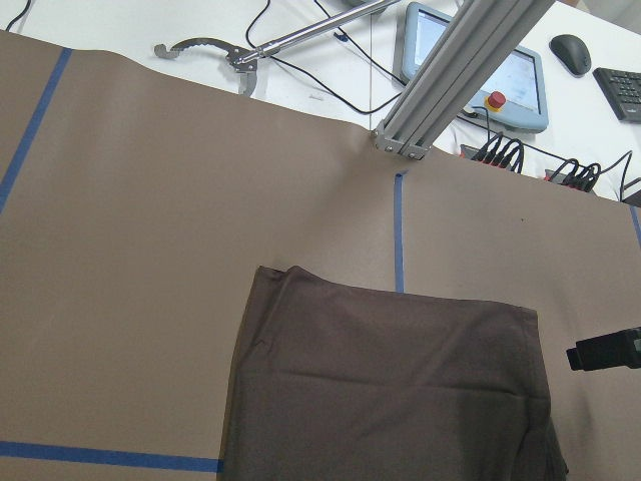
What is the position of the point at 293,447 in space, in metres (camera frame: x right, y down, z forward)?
(-0.024, 0.178, 0.407)

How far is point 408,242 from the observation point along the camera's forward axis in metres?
0.547

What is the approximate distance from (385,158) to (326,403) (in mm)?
310

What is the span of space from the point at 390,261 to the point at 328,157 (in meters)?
0.146

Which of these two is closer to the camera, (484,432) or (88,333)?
(88,333)

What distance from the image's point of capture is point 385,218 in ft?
1.805

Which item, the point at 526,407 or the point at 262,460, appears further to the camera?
the point at 526,407

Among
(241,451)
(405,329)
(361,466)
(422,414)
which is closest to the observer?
(241,451)

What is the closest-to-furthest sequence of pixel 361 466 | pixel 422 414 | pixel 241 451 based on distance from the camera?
pixel 241 451 < pixel 361 466 < pixel 422 414

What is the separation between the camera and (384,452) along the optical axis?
430 millimetres

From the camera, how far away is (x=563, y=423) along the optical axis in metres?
0.508

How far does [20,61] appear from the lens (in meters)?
0.483

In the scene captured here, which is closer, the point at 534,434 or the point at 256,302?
the point at 256,302

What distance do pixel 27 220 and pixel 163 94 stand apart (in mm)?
201

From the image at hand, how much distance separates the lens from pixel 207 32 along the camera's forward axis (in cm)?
72.8

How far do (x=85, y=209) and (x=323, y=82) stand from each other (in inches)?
18.04

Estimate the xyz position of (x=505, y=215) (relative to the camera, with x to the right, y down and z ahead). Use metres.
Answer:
(0.244, -0.036, 0.618)

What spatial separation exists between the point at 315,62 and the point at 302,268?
0.438 metres

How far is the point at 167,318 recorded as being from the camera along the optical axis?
42.0cm

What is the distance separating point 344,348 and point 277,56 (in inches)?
19.99

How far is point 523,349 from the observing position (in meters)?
0.532

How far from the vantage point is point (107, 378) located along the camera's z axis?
0.384 m

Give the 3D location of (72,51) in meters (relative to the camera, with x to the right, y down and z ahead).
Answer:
(-0.272, -0.210, 0.509)
